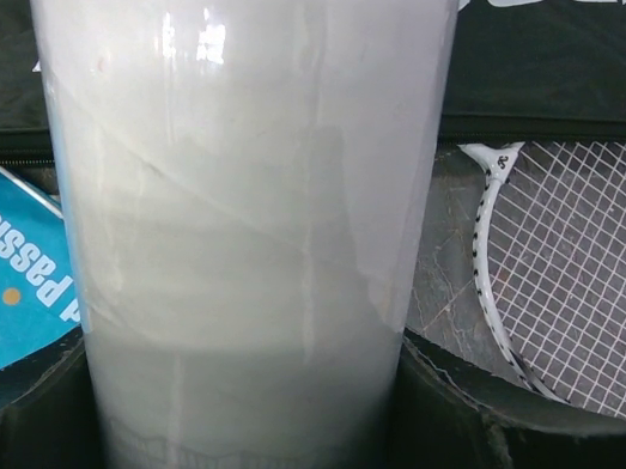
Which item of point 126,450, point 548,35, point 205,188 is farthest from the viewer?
point 548,35

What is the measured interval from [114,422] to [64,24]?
66 mm

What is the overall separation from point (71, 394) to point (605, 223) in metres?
0.337

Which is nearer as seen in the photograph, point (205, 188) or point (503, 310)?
point (205, 188)

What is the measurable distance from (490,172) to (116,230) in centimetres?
27.3

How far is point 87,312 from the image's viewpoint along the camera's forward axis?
0.082m

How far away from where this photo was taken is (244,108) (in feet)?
0.200

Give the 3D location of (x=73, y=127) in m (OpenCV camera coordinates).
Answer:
(-0.032, -0.015, 0.067)

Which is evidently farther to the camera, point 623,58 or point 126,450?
point 623,58

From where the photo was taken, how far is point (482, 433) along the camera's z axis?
69 mm

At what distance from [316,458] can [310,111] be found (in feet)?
0.187

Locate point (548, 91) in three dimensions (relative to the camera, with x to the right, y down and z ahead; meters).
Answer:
(0.130, -0.079, 0.307)

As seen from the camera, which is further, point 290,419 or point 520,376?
point 520,376

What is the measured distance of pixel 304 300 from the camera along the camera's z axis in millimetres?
73

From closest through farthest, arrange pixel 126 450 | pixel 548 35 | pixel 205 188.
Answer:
pixel 205 188 → pixel 126 450 → pixel 548 35

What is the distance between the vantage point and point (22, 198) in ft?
0.837

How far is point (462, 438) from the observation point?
2.99 inches

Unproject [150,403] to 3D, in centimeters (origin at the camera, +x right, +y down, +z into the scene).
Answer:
(-2.6, 2.7, 7.9)

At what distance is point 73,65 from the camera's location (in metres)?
0.063

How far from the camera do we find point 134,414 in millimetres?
82

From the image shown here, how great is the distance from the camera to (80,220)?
7.3 centimetres

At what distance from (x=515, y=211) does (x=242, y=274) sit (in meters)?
0.287
